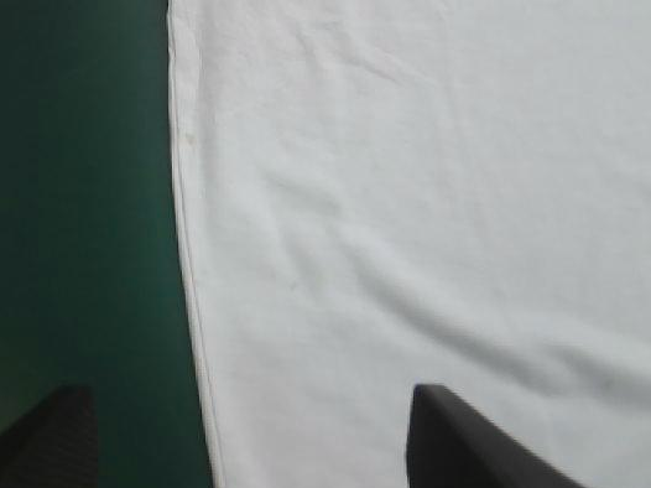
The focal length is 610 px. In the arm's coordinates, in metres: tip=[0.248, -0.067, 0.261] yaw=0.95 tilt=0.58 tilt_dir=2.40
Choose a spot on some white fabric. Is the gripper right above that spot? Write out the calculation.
White fabric: at (413, 178)
Spot straight below the gripper: (228, 410)
Offset right in the picture ≈ 0.102 m
Offset up in the picture ≈ 0.119 m
Picture right, in the arm's axes = (cos(yaw), sin(yaw)) = (cos(0.95), sin(0.95)) = (0.582, 0.813)
Picture up, in the arm's axes = (-sin(yaw), cos(yaw)) = (-0.813, 0.582)
Move = offset right × picture right + offset up × picture up = 0.102 × (0.582, 0.813) + 0.119 × (-0.813, 0.582) = (-0.037, 0.152) m
New position = tip + move = (0.248, -0.067) + (-0.037, 0.152) = (0.211, 0.085) m
Length of the move = √((-0.037)² + 0.152²) = 0.156 m
Lined up (within 0.02 m)? 0.156 ≥ 0.02, so no
